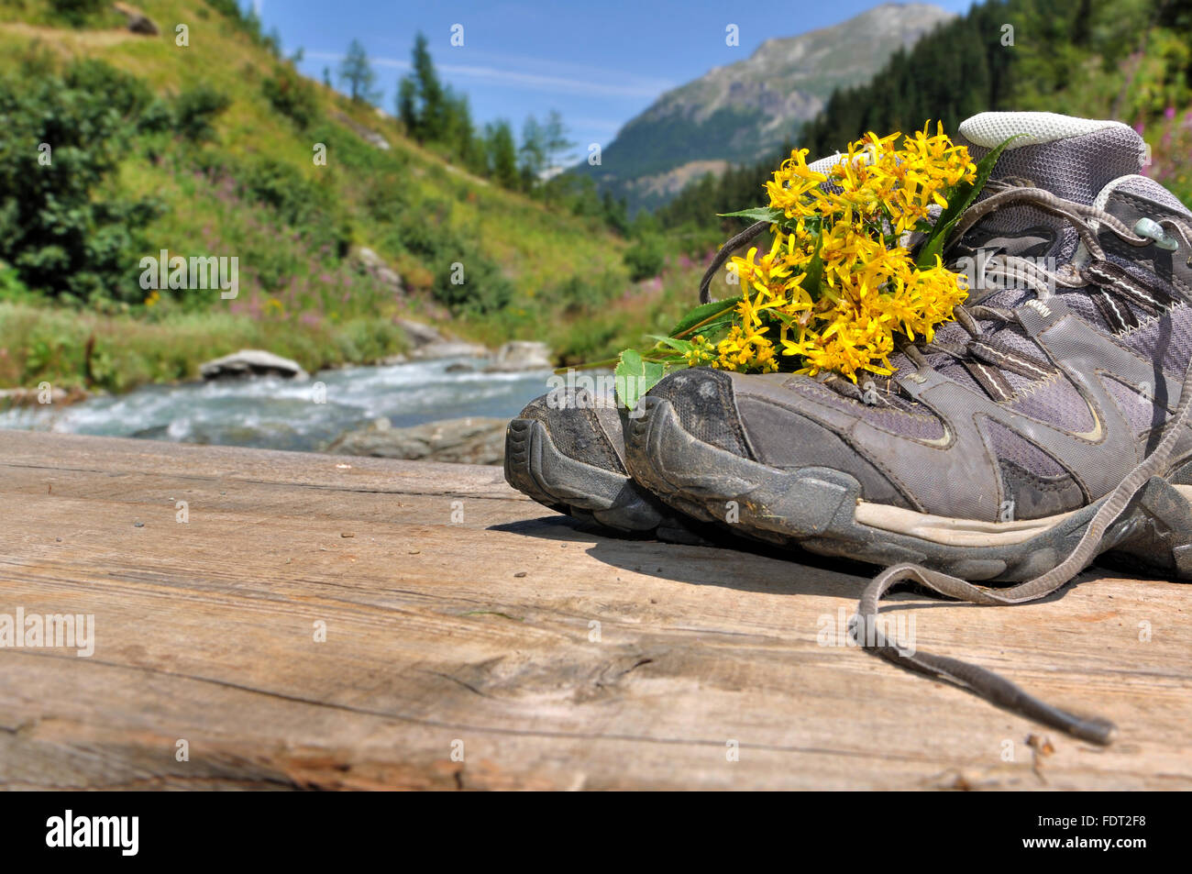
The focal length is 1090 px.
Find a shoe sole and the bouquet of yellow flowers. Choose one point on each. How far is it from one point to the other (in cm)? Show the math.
Shoe sole: pixel (584, 485), depth ≈ 40.1 cm
Bouquet of yellow flowers: pixel (831, 267), depth ≈ 37.7 cm
Gap in the image plane ≈ 11.5 cm
Depth gap = 40.1 - 37.7 = 2.4 cm
Distance = sqrt(gap in the image plane^2 + depth gap^2) = sqrt(11.5^2 + 2.4^2) = 11.7 cm
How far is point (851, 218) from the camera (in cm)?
37.4
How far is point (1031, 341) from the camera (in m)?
0.394
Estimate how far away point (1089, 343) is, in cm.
39.1
